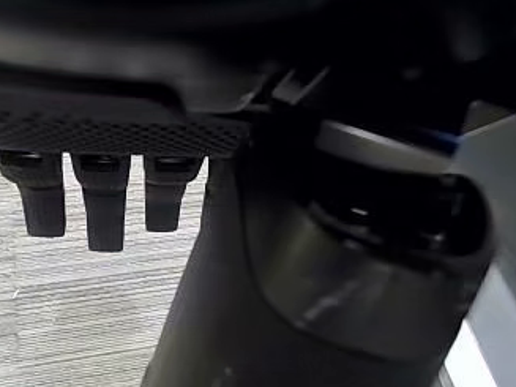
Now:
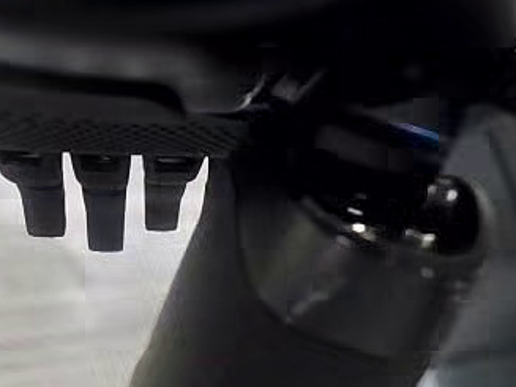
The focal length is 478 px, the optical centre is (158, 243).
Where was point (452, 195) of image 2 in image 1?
on the gripper
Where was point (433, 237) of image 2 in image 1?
on the gripper
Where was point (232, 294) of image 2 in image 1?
on the gripper
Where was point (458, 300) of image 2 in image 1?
on the gripper
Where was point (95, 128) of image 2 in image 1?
on the gripper
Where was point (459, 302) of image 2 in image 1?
on the gripper
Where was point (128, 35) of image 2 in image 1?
on the gripper
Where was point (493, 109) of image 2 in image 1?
on the gripper
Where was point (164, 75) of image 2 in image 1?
on the gripper
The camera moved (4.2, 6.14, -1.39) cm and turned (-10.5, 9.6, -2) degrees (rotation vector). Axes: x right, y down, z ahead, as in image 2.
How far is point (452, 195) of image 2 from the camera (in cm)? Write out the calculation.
Same point in image 1: it moves with the camera, so can't triangulate
Estimated depth ≈ 7.3 cm
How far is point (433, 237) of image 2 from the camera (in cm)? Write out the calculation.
Same point in image 1: it moves with the camera, so can't triangulate
Estimated depth ≈ 6.9 cm
